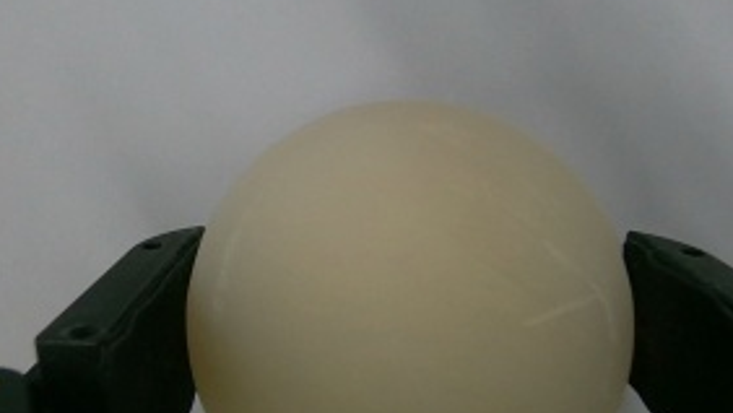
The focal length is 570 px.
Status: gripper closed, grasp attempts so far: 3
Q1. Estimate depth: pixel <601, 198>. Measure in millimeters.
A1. 115 mm.

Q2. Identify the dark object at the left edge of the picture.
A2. It is a dark gripper finger.

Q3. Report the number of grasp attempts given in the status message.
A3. 3 attempts

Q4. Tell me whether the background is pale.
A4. Yes, it is pale.

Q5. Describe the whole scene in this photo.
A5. A smooth, rounded, cream-colored object sits between two dark gripper fingers. The background is a plain pale grey surface with soft shadows. A few light marks show on the object's right side.

